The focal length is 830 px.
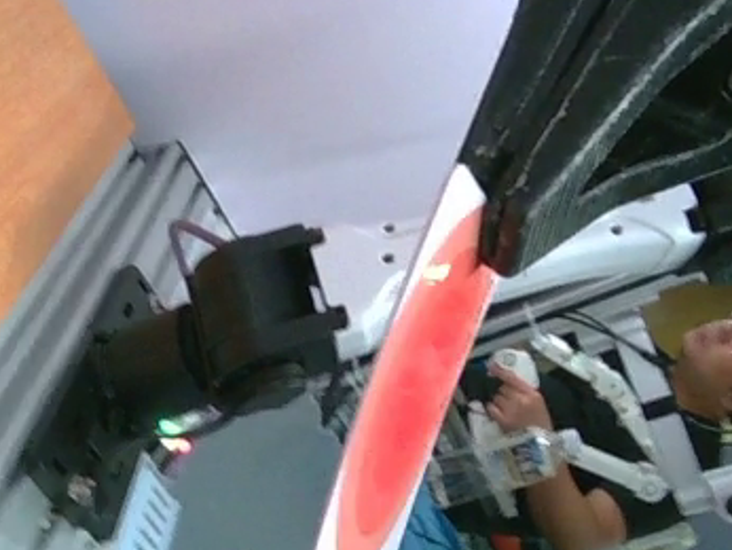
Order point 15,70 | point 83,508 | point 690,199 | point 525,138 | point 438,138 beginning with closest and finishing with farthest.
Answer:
point 525,138 < point 83,508 < point 690,199 < point 15,70 < point 438,138

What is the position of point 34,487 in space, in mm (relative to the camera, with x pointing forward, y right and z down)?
(387, -162, 104)

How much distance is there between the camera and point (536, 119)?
111 mm

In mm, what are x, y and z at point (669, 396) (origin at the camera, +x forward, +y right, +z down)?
(805, 284, 115)

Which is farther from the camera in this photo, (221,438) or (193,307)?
(221,438)

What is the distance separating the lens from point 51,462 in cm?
39.2

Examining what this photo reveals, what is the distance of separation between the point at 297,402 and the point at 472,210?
67.2 cm

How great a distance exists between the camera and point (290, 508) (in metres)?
0.664

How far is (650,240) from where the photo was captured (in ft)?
1.404

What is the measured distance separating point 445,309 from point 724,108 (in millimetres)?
71

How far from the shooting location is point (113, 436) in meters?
0.447

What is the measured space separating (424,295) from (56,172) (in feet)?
1.530

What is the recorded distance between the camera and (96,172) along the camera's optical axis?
0.574m

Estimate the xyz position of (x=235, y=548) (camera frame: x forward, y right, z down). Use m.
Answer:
(0.553, -0.089, 0.188)

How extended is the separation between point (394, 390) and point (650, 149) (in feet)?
0.205

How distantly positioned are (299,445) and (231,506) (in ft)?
0.543

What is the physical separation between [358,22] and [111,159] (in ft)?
0.755

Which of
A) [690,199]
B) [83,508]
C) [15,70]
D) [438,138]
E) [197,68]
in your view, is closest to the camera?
[83,508]

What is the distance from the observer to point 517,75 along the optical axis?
0.113 meters

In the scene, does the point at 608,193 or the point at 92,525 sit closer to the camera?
the point at 608,193

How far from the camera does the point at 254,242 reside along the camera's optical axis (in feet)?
1.399

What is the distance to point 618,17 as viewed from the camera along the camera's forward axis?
11.1cm

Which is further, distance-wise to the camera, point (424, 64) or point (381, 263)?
point (424, 64)
